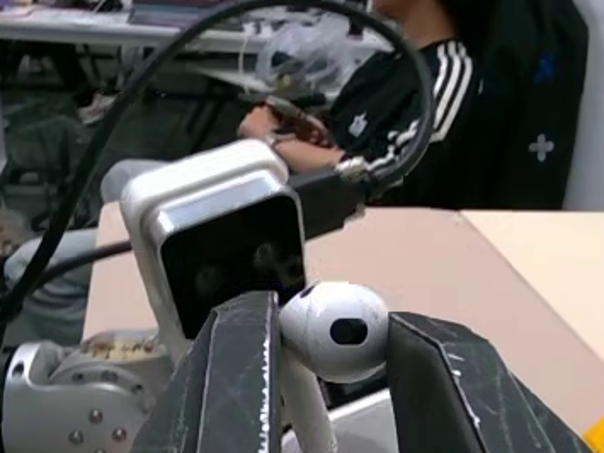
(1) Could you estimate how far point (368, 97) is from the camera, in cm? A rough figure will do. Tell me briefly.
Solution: About 123 centimetres.
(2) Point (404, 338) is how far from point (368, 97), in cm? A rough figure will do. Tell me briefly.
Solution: Close to 117 centimetres.
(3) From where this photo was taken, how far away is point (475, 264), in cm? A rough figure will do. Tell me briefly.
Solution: Somewhere near 64 centimetres.
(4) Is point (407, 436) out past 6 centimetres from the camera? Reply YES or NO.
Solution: YES
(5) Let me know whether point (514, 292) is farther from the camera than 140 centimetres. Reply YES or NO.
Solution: NO
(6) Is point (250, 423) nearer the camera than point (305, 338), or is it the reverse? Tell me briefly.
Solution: Looks like point (250, 423).
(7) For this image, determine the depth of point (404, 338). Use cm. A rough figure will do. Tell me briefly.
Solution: 9 centimetres.
